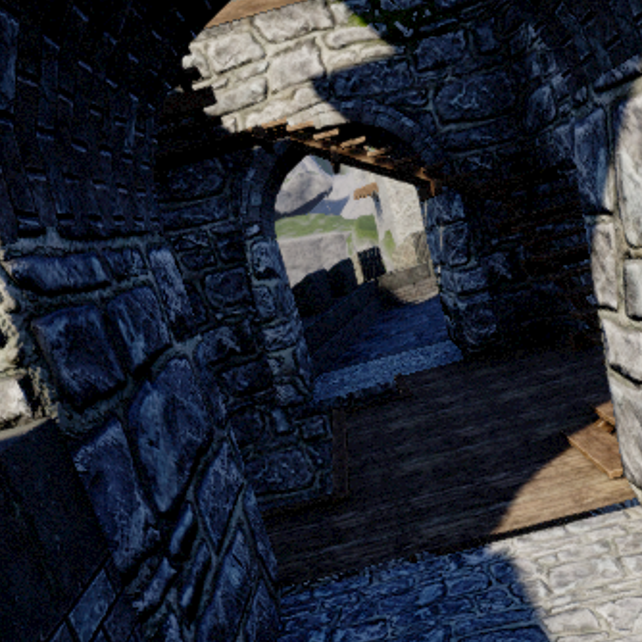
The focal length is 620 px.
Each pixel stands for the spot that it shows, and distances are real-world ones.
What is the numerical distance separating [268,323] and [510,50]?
17.9 ft

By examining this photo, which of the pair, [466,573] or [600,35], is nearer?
[600,35]

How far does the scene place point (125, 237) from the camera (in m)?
3.50

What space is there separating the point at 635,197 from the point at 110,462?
307cm

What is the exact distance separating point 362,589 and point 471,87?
8.04 m

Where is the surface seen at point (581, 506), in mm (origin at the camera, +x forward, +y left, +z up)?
(4600, -2080, -1480)

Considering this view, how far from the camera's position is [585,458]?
542 centimetres

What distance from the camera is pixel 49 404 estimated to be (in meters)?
2.22

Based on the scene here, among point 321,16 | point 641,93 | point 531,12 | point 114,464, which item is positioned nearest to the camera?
point 114,464

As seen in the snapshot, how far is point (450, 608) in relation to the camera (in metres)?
3.81

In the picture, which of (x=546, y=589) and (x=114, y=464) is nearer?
(x=114, y=464)

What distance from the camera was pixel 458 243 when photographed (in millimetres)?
9893

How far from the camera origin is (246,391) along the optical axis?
10530mm

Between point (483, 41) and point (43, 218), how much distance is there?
8849mm

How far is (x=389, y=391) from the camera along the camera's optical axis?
10.5 m

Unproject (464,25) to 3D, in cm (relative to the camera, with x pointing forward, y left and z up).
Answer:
(976, -217, 429)

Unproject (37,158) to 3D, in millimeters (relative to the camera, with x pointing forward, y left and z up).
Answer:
(2635, 1105, 614)

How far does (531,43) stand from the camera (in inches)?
354

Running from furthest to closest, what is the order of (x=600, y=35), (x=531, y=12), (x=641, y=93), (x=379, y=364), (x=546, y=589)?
1. (x=379, y=364)
2. (x=531, y=12)
3. (x=546, y=589)
4. (x=600, y=35)
5. (x=641, y=93)

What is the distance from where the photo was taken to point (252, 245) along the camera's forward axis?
10.0 metres

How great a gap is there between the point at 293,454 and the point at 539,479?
19.6ft

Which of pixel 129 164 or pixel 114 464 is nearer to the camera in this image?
pixel 114 464

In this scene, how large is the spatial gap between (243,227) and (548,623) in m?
7.90
